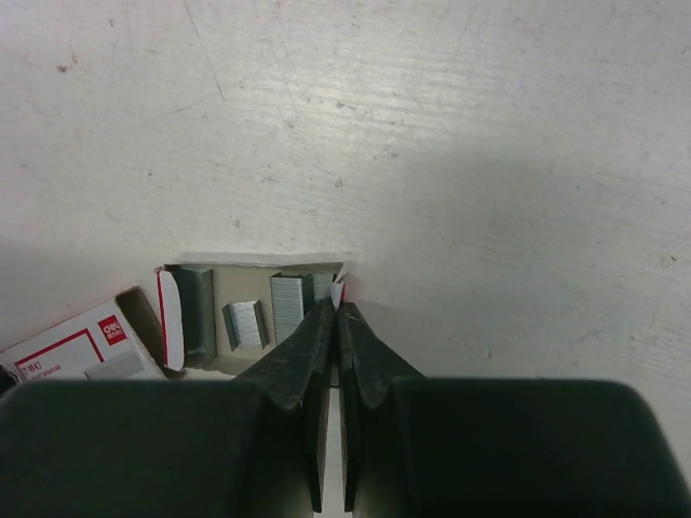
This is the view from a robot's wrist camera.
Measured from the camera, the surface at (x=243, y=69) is 0.140 metres away.
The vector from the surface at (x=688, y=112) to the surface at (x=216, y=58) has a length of 0.145 metres.
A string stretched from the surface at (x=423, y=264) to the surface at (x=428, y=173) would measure 0.030 metres.
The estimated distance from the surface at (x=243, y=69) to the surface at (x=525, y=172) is 0.097 metres.
